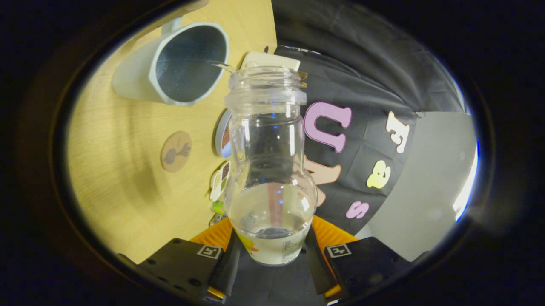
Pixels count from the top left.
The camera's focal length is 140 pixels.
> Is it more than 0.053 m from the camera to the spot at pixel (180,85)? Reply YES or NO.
YES.
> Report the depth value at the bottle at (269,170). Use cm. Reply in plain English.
The range from the camera to the bottle at (269,170) is 7.6 cm.
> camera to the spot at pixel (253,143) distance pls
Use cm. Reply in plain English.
From where the picture was taken, the spot at pixel (253,143) is about 7.2 cm away.
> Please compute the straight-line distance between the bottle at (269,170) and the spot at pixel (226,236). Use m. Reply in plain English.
The real-world distance between the bottle at (269,170) and the spot at pixel (226,236) is approximately 0.075 m.
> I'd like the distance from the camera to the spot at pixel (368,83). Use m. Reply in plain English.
Relative to the camera, the spot at pixel (368,83) sits at a depth of 0.718 m.
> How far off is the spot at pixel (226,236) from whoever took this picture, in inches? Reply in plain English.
The spot at pixel (226,236) is at a depth of 3.5 in.
